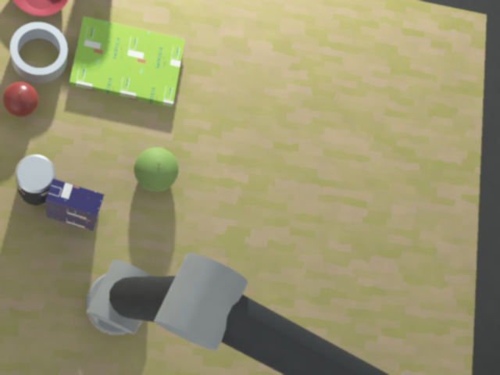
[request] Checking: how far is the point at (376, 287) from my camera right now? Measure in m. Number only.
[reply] 1.63
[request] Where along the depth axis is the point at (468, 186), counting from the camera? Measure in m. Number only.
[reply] 1.71
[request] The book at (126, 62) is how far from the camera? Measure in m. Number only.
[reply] 1.58
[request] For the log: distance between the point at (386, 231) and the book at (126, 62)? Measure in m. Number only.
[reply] 0.60
